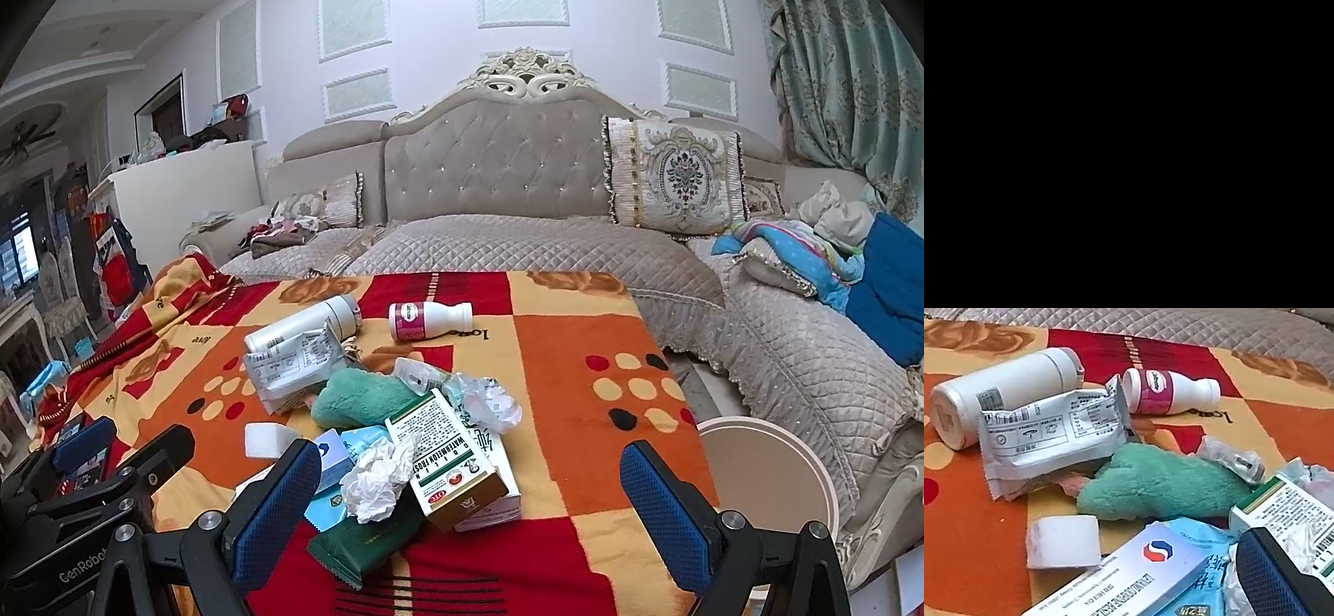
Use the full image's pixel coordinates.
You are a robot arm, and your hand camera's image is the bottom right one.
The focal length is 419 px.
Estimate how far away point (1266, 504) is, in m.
0.26
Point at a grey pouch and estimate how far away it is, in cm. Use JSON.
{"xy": [1050, 441], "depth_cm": 31.5}
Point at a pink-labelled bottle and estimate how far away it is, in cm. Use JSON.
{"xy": [1168, 393], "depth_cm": 44.2}
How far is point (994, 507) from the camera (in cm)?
32.6
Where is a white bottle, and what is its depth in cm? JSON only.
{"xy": [1002, 393], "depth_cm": 38.4}
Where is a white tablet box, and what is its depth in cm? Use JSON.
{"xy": [1111, 597], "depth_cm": 21.8}
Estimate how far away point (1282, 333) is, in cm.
116.6
